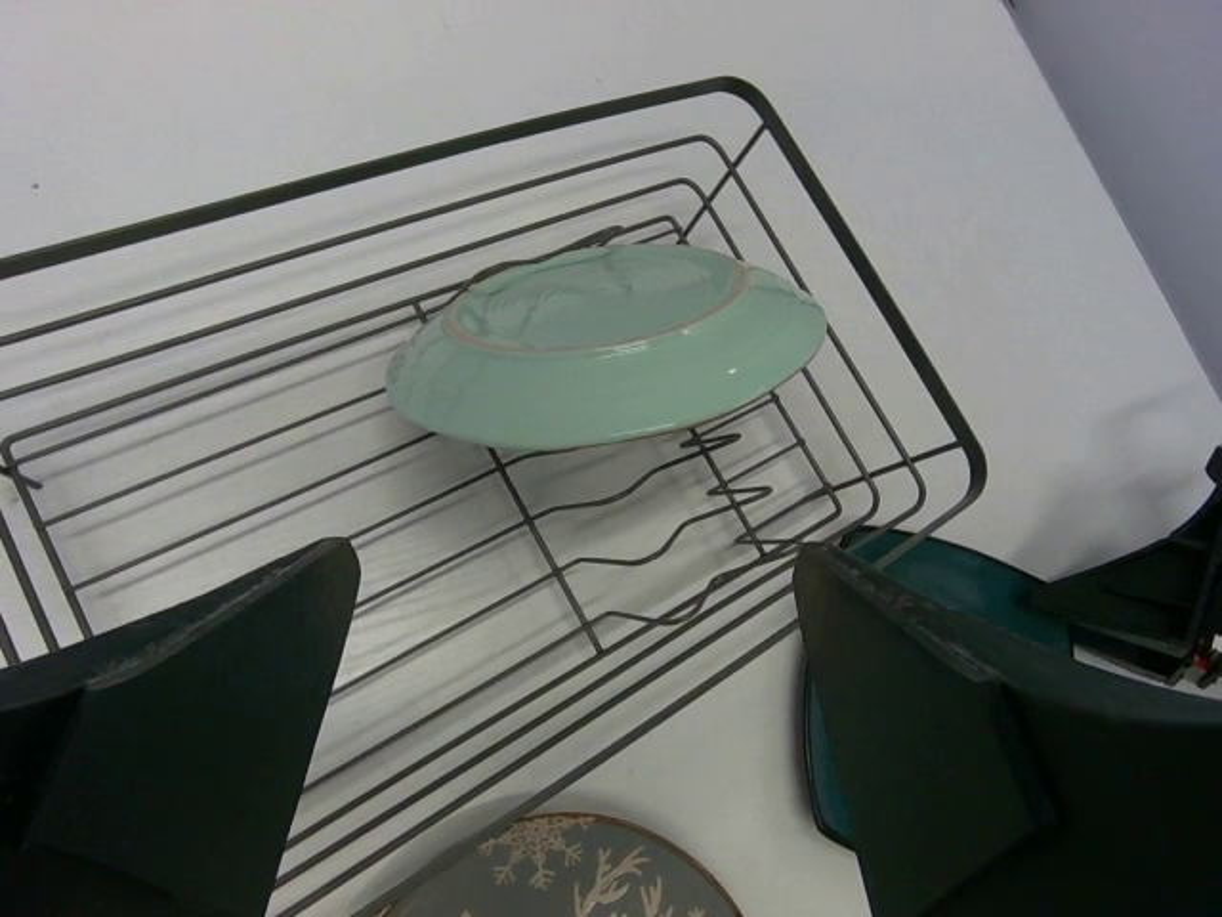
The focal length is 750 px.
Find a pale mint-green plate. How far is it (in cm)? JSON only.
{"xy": [621, 342], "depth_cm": 27.6}
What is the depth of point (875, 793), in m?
0.107
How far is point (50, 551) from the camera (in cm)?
32.2
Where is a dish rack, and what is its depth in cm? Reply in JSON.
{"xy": [197, 419], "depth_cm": 35.9}
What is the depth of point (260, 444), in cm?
36.5
